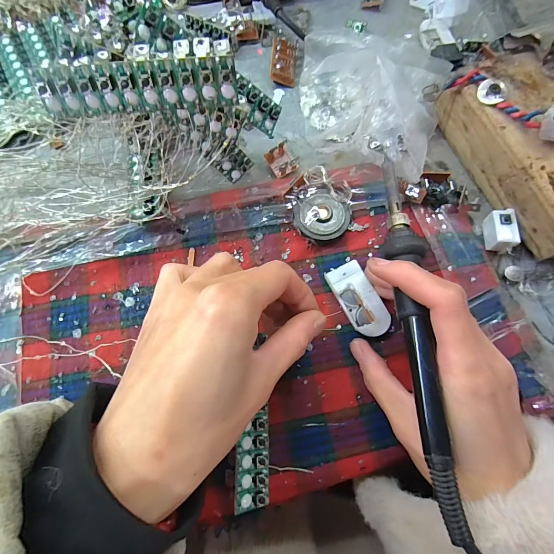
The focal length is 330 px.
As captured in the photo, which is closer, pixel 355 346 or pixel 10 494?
pixel 10 494

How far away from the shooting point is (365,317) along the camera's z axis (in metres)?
0.211

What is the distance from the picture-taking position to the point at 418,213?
23.5 centimetres

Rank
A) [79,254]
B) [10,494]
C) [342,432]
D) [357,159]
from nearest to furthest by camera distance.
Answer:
[10,494] → [342,432] → [79,254] → [357,159]

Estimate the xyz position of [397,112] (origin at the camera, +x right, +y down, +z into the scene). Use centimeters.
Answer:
(7.8, -10.7, 21.2)

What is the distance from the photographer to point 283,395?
202 millimetres

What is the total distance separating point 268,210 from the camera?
239mm

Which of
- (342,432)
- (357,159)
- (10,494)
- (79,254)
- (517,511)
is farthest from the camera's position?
(357,159)

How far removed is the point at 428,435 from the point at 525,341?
117mm

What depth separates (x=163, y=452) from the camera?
11.0cm

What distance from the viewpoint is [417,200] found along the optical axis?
234 millimetres

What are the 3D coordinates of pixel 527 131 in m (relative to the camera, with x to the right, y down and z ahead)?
(0.164, -0.095, 0.213)

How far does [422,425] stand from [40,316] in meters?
0.240

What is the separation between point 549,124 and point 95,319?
0.312 metres

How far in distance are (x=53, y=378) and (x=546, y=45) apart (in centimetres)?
39.2

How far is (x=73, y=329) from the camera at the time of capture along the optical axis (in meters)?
0.216

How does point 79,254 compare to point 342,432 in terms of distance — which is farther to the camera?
point 79,254

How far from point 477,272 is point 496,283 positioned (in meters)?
0.014

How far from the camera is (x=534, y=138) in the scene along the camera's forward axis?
21.1 cm

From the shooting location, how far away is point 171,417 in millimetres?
113

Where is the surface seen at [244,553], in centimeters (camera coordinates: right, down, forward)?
(-2.6, 21.9, 25.8)

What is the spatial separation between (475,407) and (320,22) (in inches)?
13.02

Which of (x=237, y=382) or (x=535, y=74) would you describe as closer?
(x=237, y=382)
